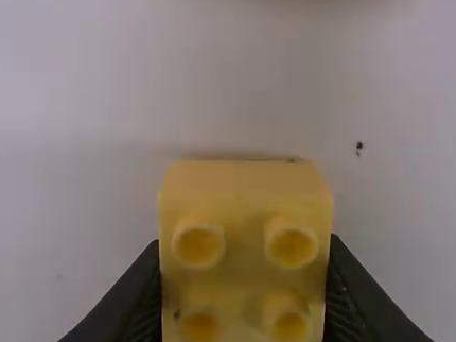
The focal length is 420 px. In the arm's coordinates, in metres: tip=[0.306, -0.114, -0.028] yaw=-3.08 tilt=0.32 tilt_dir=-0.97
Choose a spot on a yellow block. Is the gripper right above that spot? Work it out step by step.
Yellow block: pixel (243, 192)
Spot straight below the gripper: (243, 260)
Error right in the image ≈ 0.002 m
Error up in the image ≈ 0.023 m
Image right, in the arm's axes = (cos(yaw), sin(yaw)) = (cos(-3.08), sin(-3.08)) = (-0.998, -0.062)
Image up, in the arm's axes = (-sin(yaw), cos(yaw)) = (0.062, -0.998)
Move = error right × image right + error up × image up = 0.002 × (-0.998, -0.062) + 0.023 × (0.062, -0.998) = (-0.001, -0.023) m
Target = tip + move = (0.306, -0.114) + (-0.001, -0.023) = (0.305, -0.137) m
Distance to move = √((-0.001)² + (-0.023)²) = 0.023 m
Lined up (within 0.02 m)? 0.023 ≥ 0.02, so no
